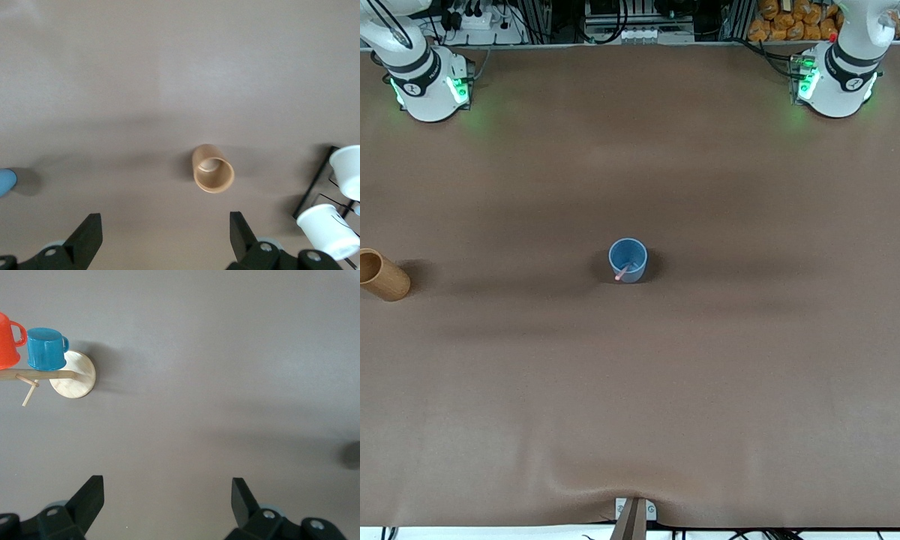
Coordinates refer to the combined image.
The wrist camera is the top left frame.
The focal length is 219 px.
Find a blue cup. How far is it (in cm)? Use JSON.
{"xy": [6, 181], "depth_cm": 54.6}
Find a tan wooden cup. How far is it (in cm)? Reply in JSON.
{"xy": [213, 168], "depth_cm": 56.6}
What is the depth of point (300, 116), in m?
0.555
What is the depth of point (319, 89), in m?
0.542
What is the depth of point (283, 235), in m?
0.621
